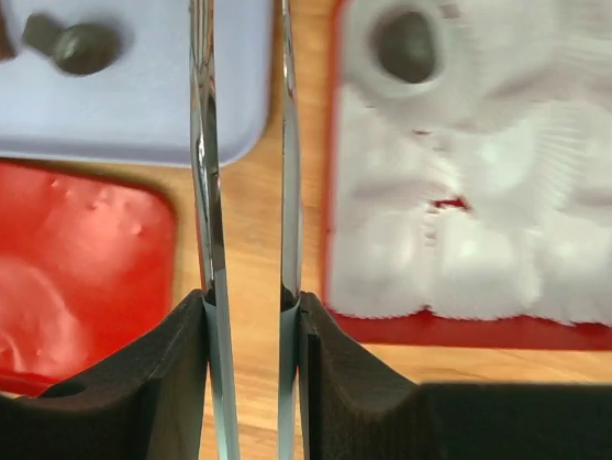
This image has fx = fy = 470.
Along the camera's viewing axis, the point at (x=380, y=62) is 25.0 cm out.
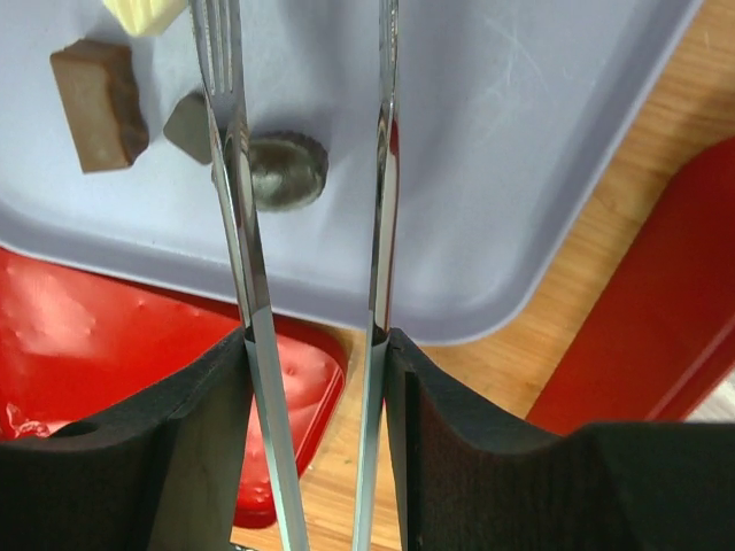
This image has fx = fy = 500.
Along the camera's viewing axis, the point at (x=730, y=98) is 14.5 cm out.
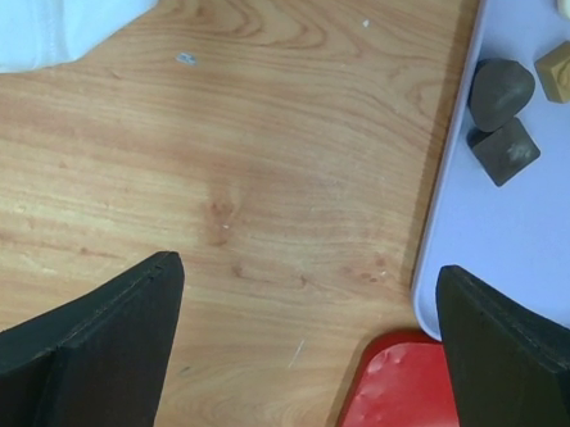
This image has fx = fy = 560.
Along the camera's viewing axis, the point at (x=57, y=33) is 19.3 cm out.
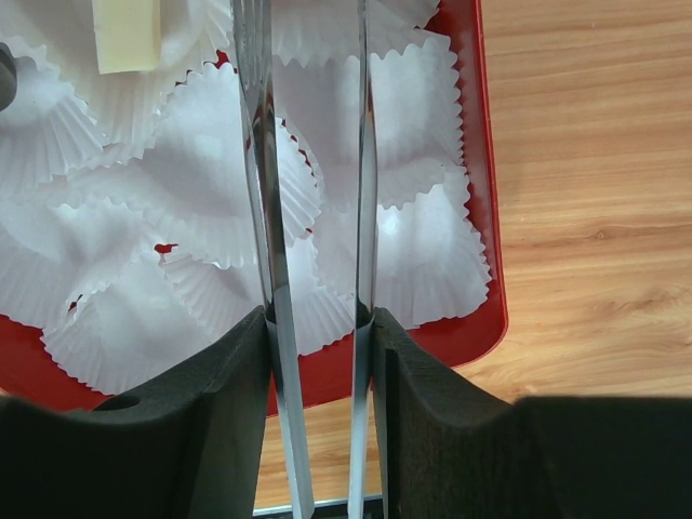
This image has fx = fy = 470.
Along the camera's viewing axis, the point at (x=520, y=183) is 20.4 cm out.
